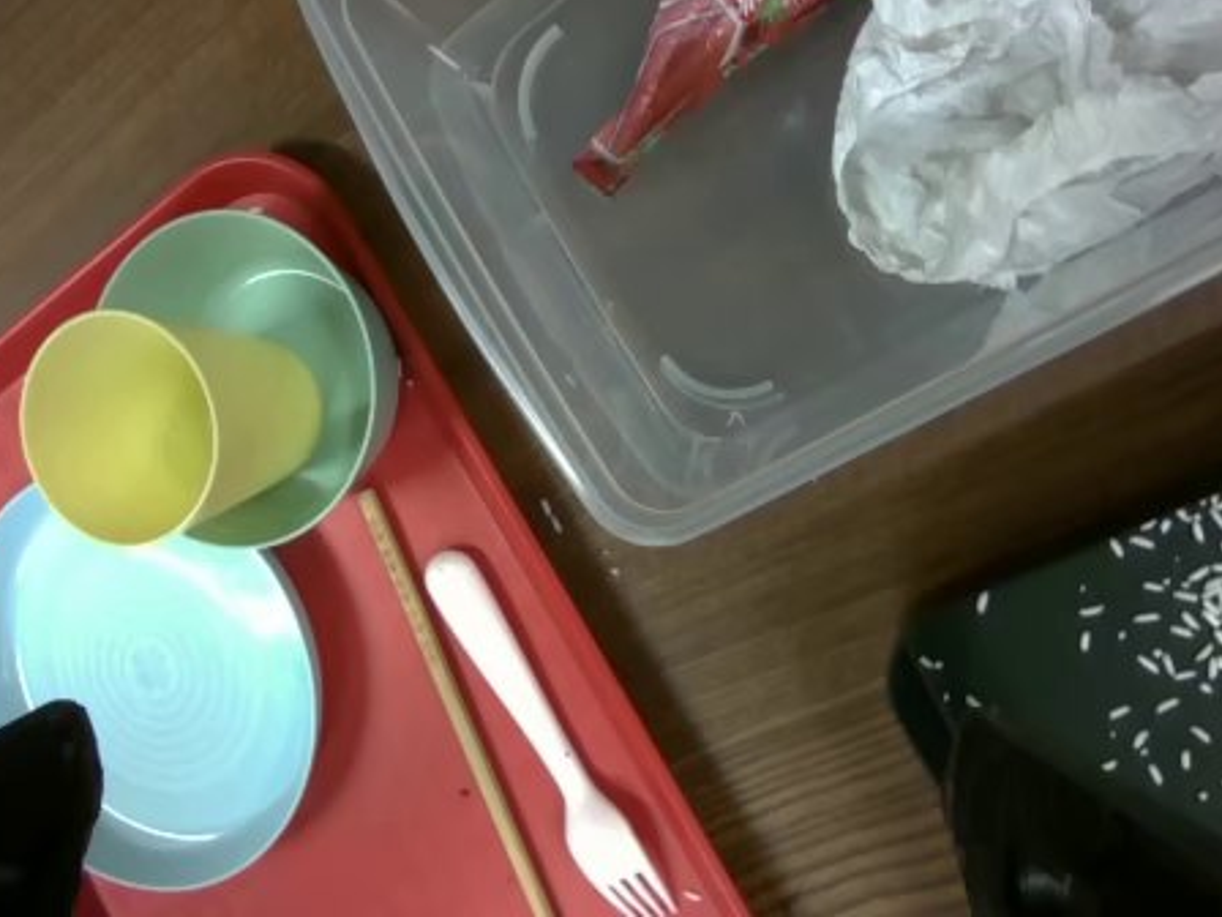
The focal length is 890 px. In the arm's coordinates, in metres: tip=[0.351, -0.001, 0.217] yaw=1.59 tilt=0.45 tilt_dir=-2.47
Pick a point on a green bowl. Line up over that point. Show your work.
Green bowl: at (325, 317)
Going straight down, the gripper lands at: (667, 529)
Error right in the picture ≈ -0.144 m
Error up in the picture ≈ 0.056 m
Picture right, in the arm's axes = (cos(yaw), sin(yaw)) = (cos(1.59), sin(1.59)) = (-0.019, 1.000)
Picture up, in the arm's axes = (-sin(yaw), cos(yaw)) = (-1.000, -0.019)
Move = error right × picture right + error up × picture up = -0.144 × (-0.019, 1.000) + 0.056 × (-1.000, -0.019) = (-0.053, -0.145) m
Target = tip + move = (0.351, -0.001) + (-0.053, -0.145) = (0.298, -0.146) m
Distance to move = √((-0.053)² + (-0.145)²) = 0.154 m
Lined up before the move (within 0.02 m)? 0.154 ≥ 0.02, so no
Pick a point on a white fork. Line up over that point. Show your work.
White fork: at (530, 727)
Going straight down, the gripper lands at: (667, 529)
Error right in the picture ≈ -0.061 m
Error up in the picture ≈ -0.097 m
Picture right, in the arm's axes = (cos(yaw), sin(yaw)) = (cos(1.59), sin(1.59)) = (-0.019, 1.000)
Picture up, in the arm's axes = (-sin(yaw), cos(yaw)) = (-1.000, -0.019)
Move = error right × picture right + error up × picture up = -0.061 × (-0.019, 1.000) + (-0.097) × (-1.000, -0.019) = (0.098, -0.059) m
Target = tip + move = (0.351, -0.001) + (0.098, -0.059) = (0.449, -0.060) m
Distance to move = √(0.098² + (-0.059)²) = 0.114 m
Lined up before the move (within 0.02 m)? 0.114 ≥ 0.02, so no
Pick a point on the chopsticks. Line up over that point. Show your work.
Chopsticks: at (448, 686)
Going straight down, the gripper lands at: (667, 529)
Error right in the picture ≈ -0.095 m
Error up in the picture ≈ -0.086 m
Picture right, in the arm's axes = (cos(yaw), sin(yaw)) = (cos(1.59), sin(1.59)) = (-0.019, 1.000)
Picture up, in the arm's axes = (-sin(yaw), cos(yaw)) = (-1.000, -0.019)
Move = error right × picture right + error up × picture up = -0.095 × (-0.019, 1.000) + (-0.086) × (-1.000, -0.019) = (0.088, -0.093) m
Target = tip + move = (0.351, -0.001) + (0.088, -0.093) = (0.439, -0.094) m
Distance to move = √(0.088² + (-0.093)²) = 0.128 m
Lined up before the move (within 0.02 m)? 0.128 ≥ 0.02, so no
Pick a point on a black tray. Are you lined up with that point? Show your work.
Black tray: at (1024, 700)
Going straight down, the gripper lands at: (667, 529)
Error right in the picture ≈ 0.105 m
Error up in the picture ≈ -0.069 m
Picture right, in the arm's axes = (cos(yaw), sin(yaw)) = (cos(1.59), sin(1.59)) = (-0.019, 1.000)
Picture up, in the arm's axes = (-sin(yaw), cos(yaw)) = (-1.000, -0.019)
Move = error right × picture right + error up × picture up = 0.105 × (-0.019, 1.000) + (-0.069) × (-1.000, -0.019) = (0.067, 0.106) m
Target = tip + move = (0.351, -0.001) + (0.067, 0.106) = (0.418, 0.105) m
Distance to move = √(0.067² + 0.106²) = 0.125 m
Lined up (within 0.02 m)? 0.125 ≥ 0.02, so no
